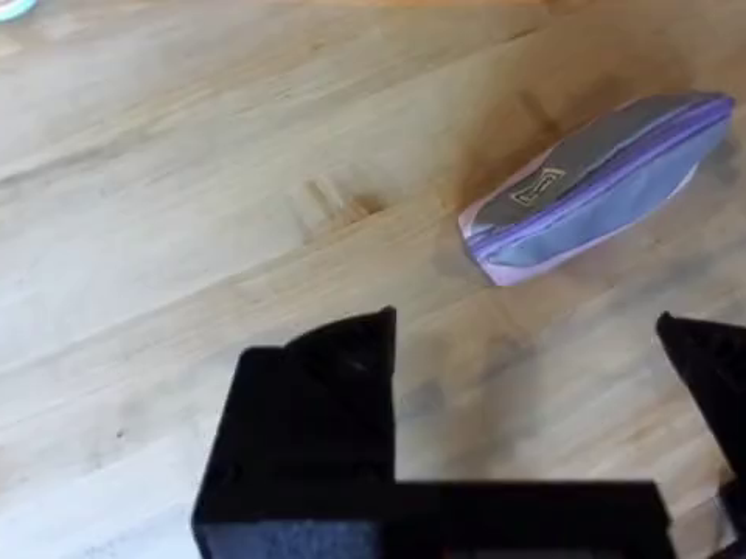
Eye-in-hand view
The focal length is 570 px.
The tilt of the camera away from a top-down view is 8°.
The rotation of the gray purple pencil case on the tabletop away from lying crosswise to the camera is 30°.
